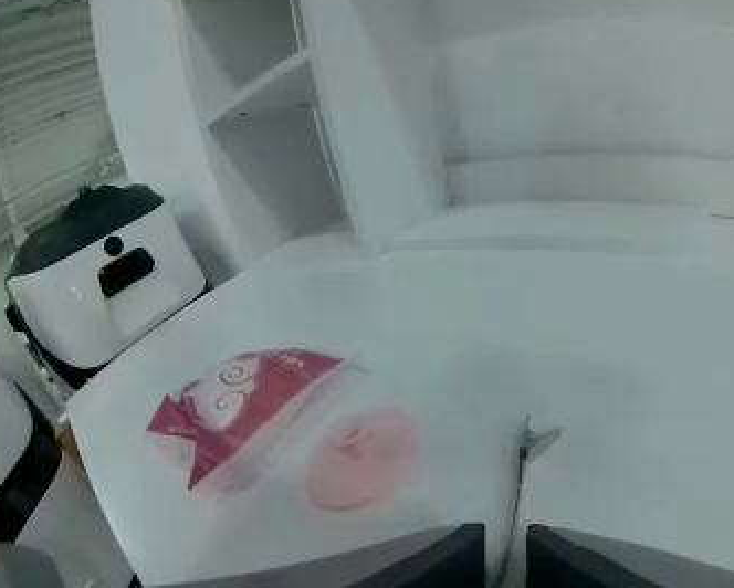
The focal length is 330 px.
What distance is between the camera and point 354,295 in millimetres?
342

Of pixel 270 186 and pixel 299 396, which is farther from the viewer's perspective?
pixel 270 186

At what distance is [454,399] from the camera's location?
165mm

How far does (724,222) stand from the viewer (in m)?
0.27

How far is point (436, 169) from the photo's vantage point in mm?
546

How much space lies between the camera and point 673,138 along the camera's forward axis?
31.6 cm

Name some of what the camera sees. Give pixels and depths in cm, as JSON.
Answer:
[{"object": "red-and-white packet", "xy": [233, 403], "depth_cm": 18.2}]

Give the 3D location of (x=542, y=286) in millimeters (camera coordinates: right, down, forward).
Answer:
(136, -10, 242)

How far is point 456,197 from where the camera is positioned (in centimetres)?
57.2

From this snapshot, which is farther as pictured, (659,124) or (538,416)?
(659,124)

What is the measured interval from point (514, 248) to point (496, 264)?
4.3cm

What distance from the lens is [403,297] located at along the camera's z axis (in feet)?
0.99

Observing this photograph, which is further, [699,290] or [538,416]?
[699,290]

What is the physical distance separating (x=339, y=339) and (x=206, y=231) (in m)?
1.15

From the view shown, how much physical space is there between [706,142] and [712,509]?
0.49 m

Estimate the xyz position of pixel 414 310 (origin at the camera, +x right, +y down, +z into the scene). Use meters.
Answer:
(0.037, 0.013, 0.270)

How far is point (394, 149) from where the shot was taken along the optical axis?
467mm

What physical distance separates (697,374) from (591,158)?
0.41 metres
